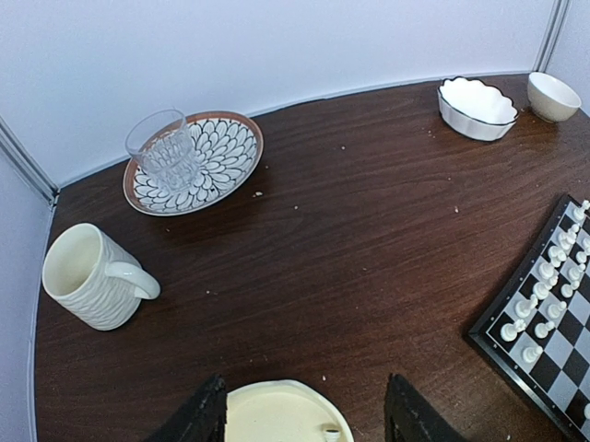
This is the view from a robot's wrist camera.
1. Work out where to send the fingers, relative to themselves, to reach the black-and-white chequered board located at (556, 381).
Right: 24.8 centimeters; down: 13.7 centimeters; forward: 7.0 centimeters
2. How far is the white pawn located at (531, 354) from where the fingertips are?
Around 26.9 centimeters
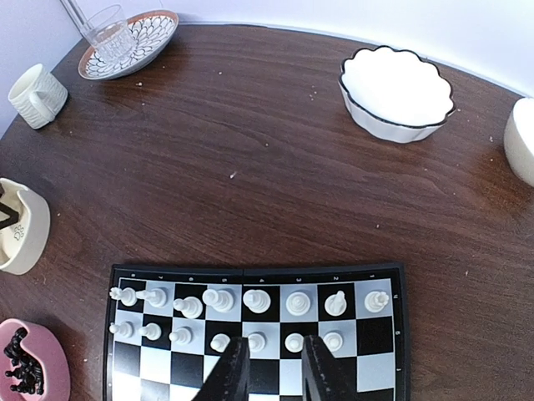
3. Work out where to send the fingers, relative to themselves, to reach the black-and-white chequered board located at (145, 369).
Left: 11.6 centimeters; down: 13.9 centimeters; forward: 6.5 centimeters
4. How far is the white pawn located at (219, 300) from where the fingertips are?
Around 14.4 centimeters
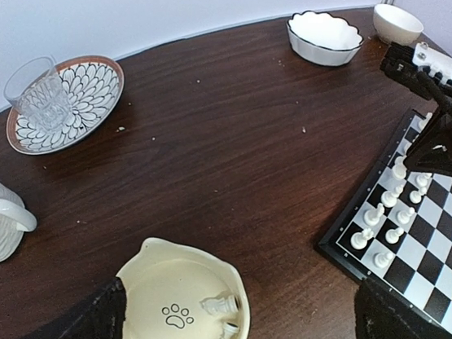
5. Work out where to send the fingers, relative to themselves, to reach the patterned plate located at (93, 78).
Left: 24.8 centimeters; up: 3.8 centimeters; forward: 35.4 centimeters
6. How far is the board located at (438, 273) from where the fingertips are?
Around 27.2 centimeters
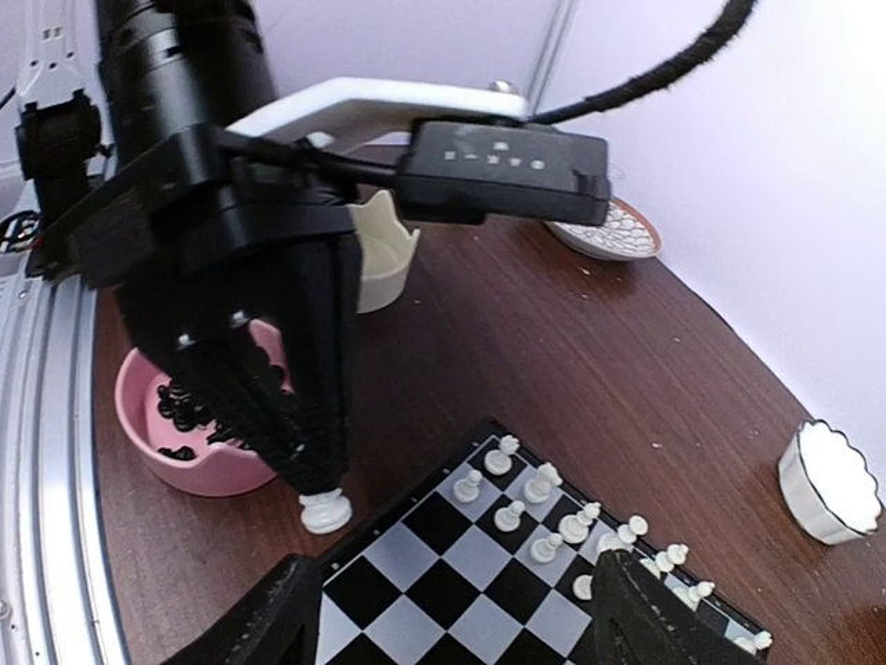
7. Work out where to send the fingers, relative to themselves, to reach the black-and-white chequered board located at (429, 588).
Left: 1.3 centimeters; down: 13.5 centimeters; forward: 9.2 centimeters
8. How far is the pink bowl located at (223, 470) from where the fingertips are?
Around 18.5 centimeters
